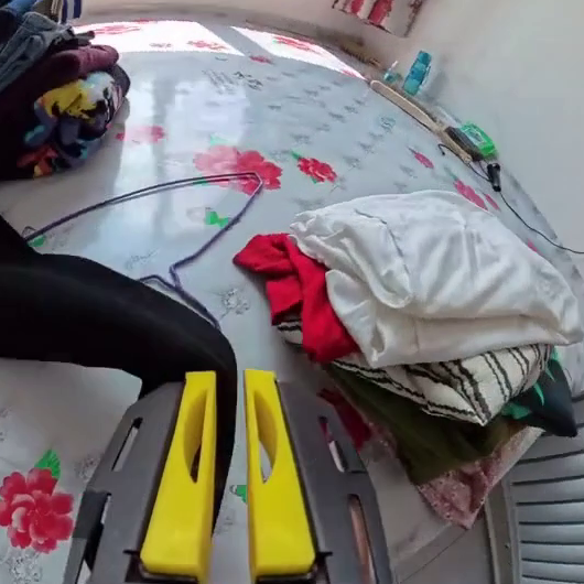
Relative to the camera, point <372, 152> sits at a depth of 77.4 centimetres.
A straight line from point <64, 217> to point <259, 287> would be 28.1 centimetres long.
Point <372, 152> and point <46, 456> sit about 88.3 centimetres from each other.
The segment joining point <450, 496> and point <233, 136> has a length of 67.9 centimetres.
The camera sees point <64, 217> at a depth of 34.3 centimetres.
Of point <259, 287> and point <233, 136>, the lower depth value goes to point <259, 287>.
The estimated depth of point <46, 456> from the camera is 19.1 centimetres.
